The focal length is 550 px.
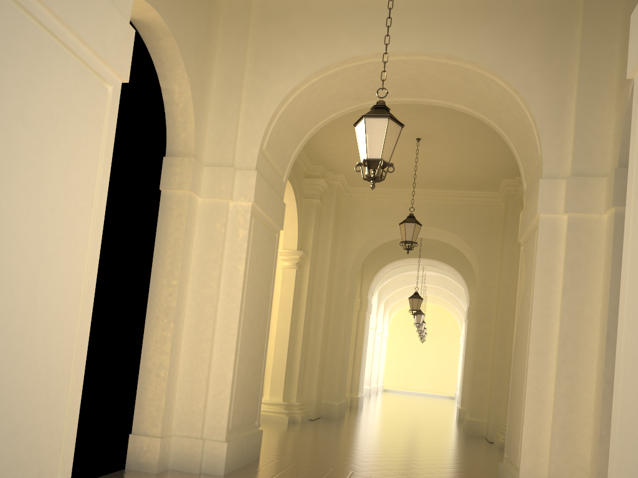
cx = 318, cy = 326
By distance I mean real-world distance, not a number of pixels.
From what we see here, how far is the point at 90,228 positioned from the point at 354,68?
4.88 m

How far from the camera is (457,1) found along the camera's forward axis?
6887 millimetres

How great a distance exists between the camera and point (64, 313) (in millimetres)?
3780

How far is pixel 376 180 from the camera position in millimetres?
5345

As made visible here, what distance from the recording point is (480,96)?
7481 millimetres

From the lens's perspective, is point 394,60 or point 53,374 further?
point 394,60

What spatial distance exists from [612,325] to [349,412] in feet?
40.6

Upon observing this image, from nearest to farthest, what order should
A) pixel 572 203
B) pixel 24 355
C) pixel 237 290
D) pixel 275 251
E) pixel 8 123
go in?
pixel 8 123 < pixel 24 355 < pixel 572 203 < pixel 237 290 < pixel 275 251

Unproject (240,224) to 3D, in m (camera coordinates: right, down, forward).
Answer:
(-1.04, -1.35, 7.23)

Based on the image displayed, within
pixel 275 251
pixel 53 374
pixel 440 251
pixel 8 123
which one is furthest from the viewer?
pixel 440 251

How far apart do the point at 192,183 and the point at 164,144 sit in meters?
0.64

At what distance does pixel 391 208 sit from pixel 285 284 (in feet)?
13.4

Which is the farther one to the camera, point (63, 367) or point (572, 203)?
point (572, 203)

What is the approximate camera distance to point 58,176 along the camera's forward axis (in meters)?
3.61

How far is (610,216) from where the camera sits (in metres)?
6.06

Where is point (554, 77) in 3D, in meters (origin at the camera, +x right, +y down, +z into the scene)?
(2.83, -2.99, 6.57)

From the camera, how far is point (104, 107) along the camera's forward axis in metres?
4.02

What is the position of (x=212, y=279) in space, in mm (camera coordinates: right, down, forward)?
(-1390, -613, 7137)

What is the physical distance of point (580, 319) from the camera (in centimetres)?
619

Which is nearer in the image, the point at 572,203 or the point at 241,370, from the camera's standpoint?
the point at 572,203

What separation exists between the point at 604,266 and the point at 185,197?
5.09 metres

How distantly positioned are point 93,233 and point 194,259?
320 cm

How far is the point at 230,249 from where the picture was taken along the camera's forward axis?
7.23 meters
